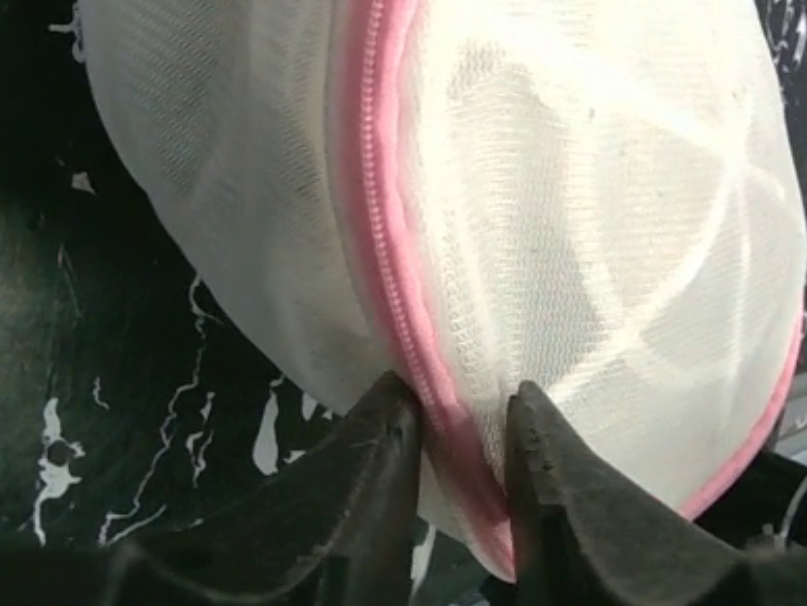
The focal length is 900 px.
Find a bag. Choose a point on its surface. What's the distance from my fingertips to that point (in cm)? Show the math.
Where the fingertips would meet: at (459, 398), depth ≈ 14.9 cm
Bag: at (432, 69), depth ≈ 13.0 cm
Forward = object depth − fingertip depth = 13.0 − 14.9 = -1.9 cm
Right of the fingertips ≈ -0.4 cm
Down from the fingertips ≈ -5.0 cm
Distance = √(forward² + right² + down²) = √((-1.9)² + (-0.4)² + (-5.0)²) = 5.4 cm
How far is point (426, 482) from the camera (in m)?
0.141
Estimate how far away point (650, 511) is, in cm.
9.0
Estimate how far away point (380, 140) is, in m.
0.121
